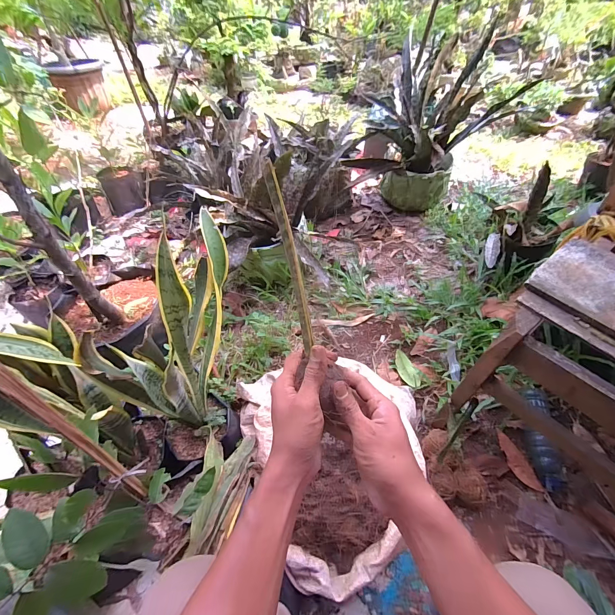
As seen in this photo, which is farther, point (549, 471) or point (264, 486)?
point (549, 471)

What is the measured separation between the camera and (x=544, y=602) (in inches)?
11.38

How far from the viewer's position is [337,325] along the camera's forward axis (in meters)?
1.041

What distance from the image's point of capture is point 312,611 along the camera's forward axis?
594mm

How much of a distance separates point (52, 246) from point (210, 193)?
17.23 inches

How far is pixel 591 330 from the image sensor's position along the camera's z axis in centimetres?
45.8

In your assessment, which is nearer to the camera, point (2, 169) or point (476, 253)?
point (2, 169)

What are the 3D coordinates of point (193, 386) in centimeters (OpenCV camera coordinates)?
(-22.8, 15.8, 62.2)

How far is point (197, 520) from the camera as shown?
0.526m

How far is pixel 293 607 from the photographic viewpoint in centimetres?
55.7

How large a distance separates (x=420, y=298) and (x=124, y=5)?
1.903 metres

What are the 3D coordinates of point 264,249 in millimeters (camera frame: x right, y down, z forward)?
(-142, -191, 1029)

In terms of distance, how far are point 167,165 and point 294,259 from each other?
1.738m

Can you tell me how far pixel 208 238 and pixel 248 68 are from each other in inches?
91.96

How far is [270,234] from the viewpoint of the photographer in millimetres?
1058

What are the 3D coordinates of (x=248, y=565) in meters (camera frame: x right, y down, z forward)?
(-0.047, 0.206, 0.248)

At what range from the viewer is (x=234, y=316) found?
3.484 feet

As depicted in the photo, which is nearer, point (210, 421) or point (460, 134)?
point (210, 421)

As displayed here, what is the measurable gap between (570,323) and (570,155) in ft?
7.663

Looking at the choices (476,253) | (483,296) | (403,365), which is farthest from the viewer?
(476,253)

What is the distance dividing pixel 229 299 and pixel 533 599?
101.8 cm

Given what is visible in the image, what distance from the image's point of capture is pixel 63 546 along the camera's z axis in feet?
0.980

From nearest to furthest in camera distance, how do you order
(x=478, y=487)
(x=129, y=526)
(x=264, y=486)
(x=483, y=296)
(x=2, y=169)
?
(x=264, y=486), (x=129, y=526), (x=2, y=169), (x=478, y=487), (x=483, y=296)
